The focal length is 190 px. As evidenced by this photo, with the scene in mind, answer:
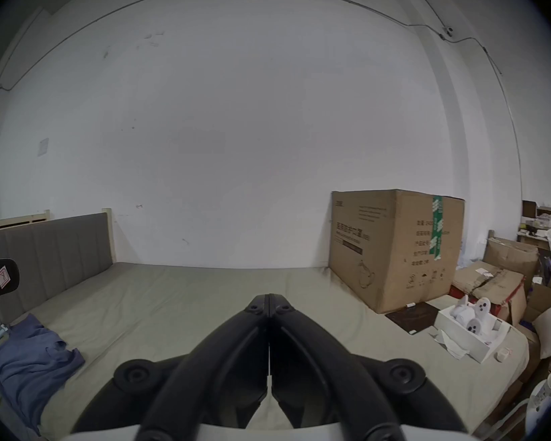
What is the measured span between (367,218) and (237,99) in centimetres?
102.3

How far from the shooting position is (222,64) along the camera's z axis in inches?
38.61

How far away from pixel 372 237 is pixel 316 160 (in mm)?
620

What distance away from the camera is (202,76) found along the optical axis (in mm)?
977

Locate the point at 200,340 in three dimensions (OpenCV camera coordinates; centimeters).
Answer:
(-22.9, 37.2, 48.6)

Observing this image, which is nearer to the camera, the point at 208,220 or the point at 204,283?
the point at 204,283

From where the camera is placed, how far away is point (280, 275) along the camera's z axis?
1.070m

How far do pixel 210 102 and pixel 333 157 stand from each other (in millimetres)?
868

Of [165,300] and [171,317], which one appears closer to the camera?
[171,317]

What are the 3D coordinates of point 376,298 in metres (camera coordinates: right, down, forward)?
(0.417, 0.321, 0.679)

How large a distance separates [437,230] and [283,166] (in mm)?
896

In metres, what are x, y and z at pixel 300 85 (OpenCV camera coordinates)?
(0.176, -0.895, 1.065)

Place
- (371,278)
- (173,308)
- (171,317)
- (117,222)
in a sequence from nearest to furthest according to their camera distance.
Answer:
(171,317)
(173,308)
(371,278)
(117,222)

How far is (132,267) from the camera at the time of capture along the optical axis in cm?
97.5

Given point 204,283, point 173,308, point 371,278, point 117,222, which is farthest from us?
point 117,222

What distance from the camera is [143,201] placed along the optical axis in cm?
103.7

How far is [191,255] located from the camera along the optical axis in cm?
111.8

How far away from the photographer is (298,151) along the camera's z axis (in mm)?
1128

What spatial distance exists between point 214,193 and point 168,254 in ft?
1.639

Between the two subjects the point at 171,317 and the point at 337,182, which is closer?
the point at 171,317

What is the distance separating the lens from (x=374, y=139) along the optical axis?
3.836 feet

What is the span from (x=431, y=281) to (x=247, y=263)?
3.358ft

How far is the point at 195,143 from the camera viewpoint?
104.2 centimetres
